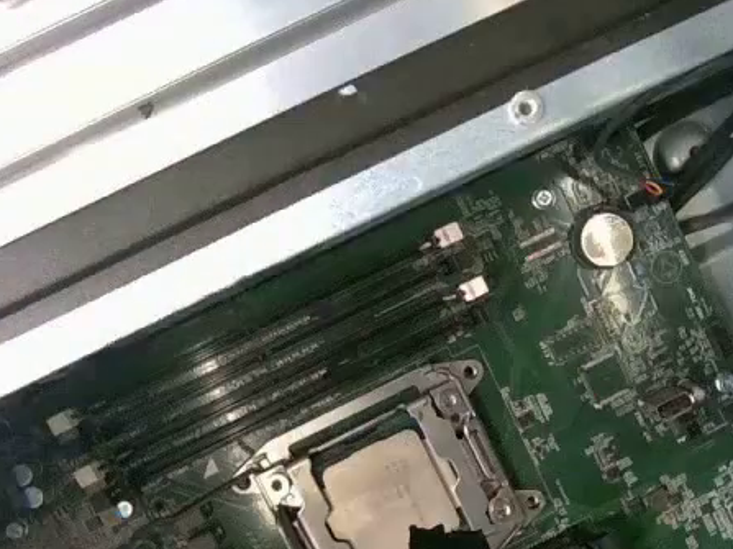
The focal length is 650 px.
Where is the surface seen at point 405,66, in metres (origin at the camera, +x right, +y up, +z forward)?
(0.006, 0.030, 0.094)

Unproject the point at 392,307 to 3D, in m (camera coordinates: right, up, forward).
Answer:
(0.010, -0.012, 0.244)

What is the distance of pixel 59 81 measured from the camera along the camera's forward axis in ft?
0.892

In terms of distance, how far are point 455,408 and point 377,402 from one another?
0.096 ft

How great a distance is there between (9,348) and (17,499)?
0.187 metres

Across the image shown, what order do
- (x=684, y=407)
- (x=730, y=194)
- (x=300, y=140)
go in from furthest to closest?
(x=730, y=194)
(x=684, y=407)
(x=300, y=140)

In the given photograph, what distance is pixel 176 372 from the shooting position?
245 mm

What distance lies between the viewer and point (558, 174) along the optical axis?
24.6 centimetres

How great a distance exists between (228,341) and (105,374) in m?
0.047

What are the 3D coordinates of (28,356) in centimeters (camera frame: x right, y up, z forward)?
(-4.8, -1.2, 9.4)

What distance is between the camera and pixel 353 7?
0.888 ft

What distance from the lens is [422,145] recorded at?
9.4 cm

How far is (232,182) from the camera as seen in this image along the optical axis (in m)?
0.094

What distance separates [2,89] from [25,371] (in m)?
0.220

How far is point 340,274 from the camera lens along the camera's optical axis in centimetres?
24.5

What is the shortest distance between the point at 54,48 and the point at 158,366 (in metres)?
0.136

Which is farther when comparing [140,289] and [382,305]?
[382,305]

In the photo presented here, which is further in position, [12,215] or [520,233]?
[12,215]

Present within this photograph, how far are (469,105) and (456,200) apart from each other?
153mm

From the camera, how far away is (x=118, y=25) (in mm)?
272

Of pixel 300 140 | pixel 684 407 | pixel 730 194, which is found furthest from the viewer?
pixel 730 194

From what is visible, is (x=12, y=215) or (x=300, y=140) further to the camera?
(x=12, y=215)

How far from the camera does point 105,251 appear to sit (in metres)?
0.094
